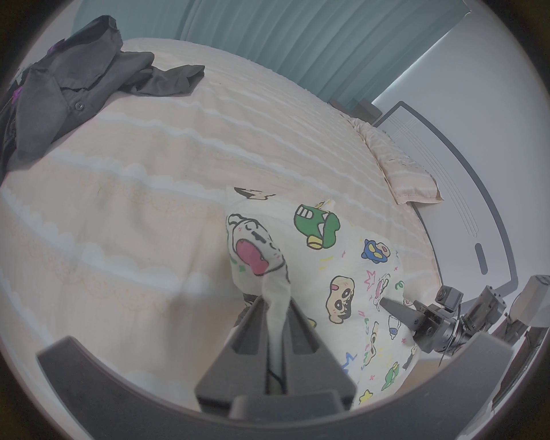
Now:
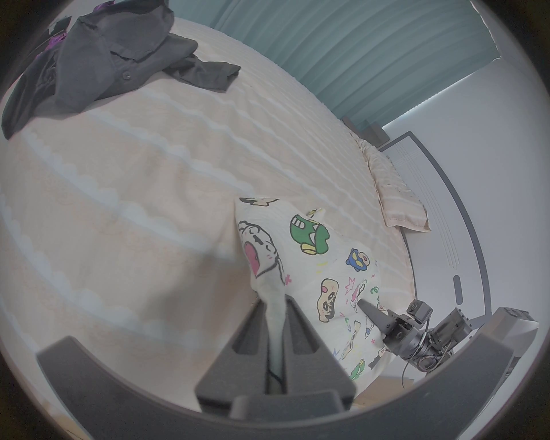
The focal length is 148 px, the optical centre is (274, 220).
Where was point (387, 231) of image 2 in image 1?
[399, 210]
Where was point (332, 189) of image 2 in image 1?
[331, 175]
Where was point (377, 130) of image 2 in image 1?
[368, 106]
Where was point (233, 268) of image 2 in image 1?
[213, 303]
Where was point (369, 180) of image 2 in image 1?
[370, 159]
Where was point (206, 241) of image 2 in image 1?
[173, 275]
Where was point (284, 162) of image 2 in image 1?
[267, 155]
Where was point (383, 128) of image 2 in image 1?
[373, 103]
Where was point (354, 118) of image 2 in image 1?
[341, 99]
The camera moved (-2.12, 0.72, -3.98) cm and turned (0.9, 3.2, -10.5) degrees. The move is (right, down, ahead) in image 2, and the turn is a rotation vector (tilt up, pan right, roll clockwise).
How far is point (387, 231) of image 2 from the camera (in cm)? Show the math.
Same point in image 1: (399, 210)
Lens distortion: too large to triangulate
Estimated depth ≈ 53.3 cm
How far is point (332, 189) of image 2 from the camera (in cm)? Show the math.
Same point in image 1: (331, 175)
Lens distortion: small
Without the rotation = (331, 175) rotated by (-0.9, -3.2, 10.5) degrees = (328, 189)
Disparity in x = 328 - 332 = -4 px, too small to triangulate
Estimated depth ≈ 31.7 cm
